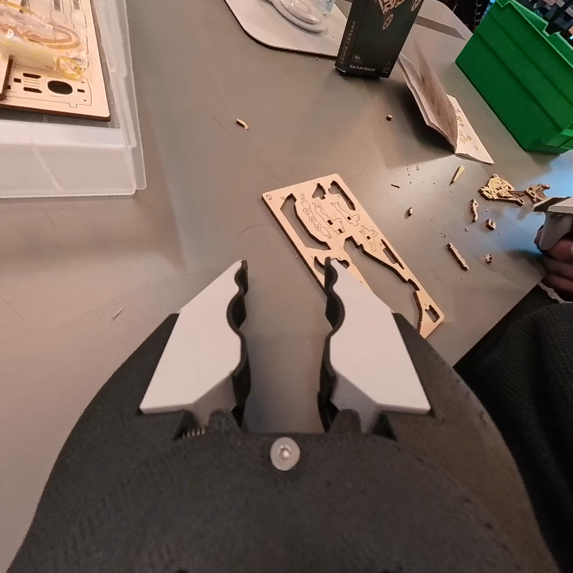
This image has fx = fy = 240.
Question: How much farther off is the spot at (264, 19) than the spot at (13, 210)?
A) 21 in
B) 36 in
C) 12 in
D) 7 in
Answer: D)

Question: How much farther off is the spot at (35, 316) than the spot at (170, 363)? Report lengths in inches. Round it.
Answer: 2 in.

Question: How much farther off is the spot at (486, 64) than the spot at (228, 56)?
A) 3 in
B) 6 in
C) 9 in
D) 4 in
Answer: C)

